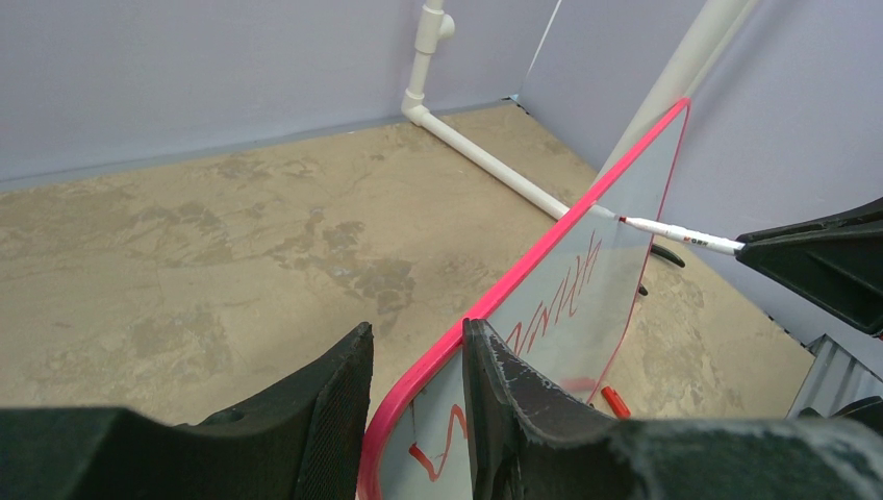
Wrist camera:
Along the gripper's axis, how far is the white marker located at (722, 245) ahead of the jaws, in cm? It's 11.5 centimeters.
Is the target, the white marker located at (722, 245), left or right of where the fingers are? Pretty sure it's right.
